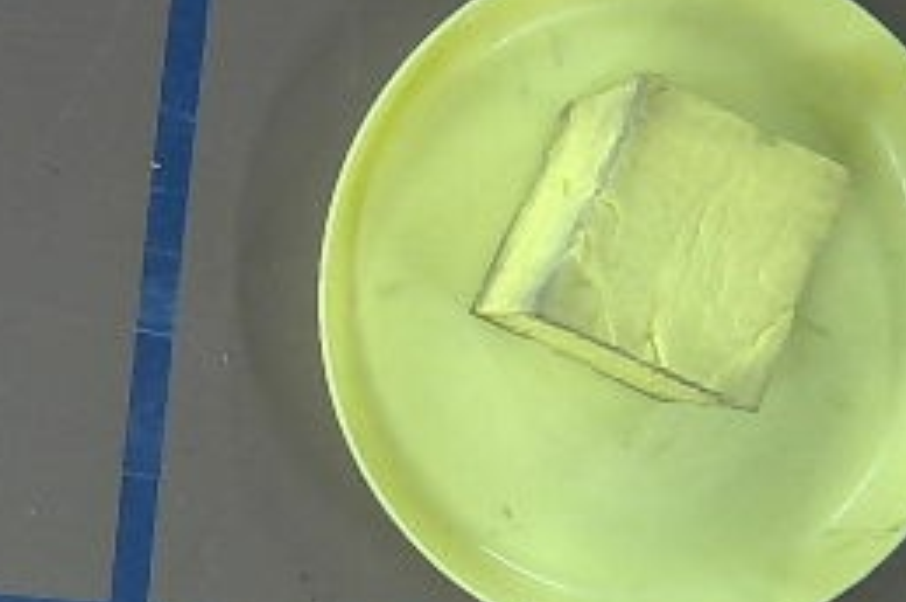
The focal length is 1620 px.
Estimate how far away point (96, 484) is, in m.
0.42
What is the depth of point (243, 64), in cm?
41.9
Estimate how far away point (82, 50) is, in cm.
41.3
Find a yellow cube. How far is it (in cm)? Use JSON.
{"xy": [662, 239], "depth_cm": 37.4}
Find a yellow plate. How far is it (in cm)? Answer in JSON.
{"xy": [624, 519], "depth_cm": 43.6}
